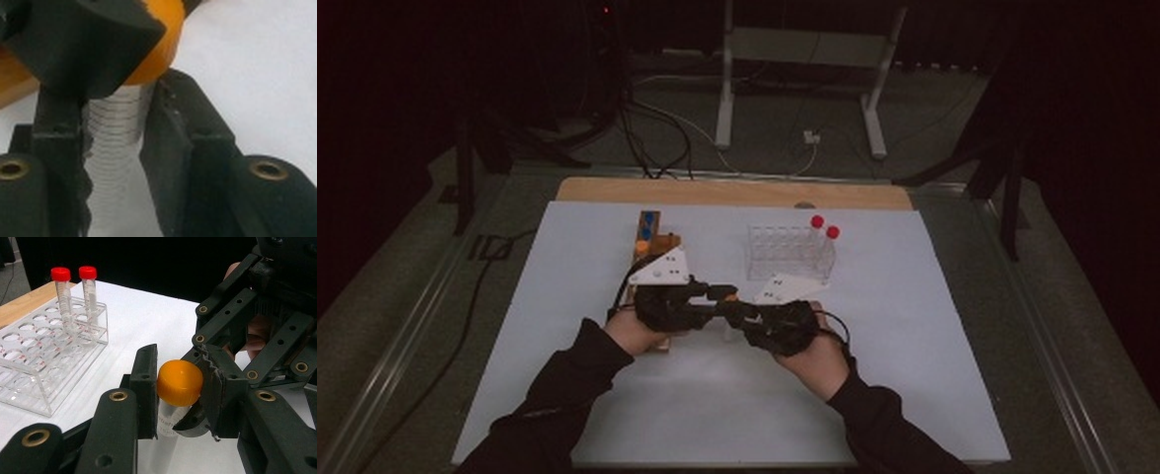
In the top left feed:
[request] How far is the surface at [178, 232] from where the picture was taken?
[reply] around 8.4 cm
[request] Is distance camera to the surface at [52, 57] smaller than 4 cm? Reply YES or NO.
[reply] NO
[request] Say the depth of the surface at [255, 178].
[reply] around 7.4 cm
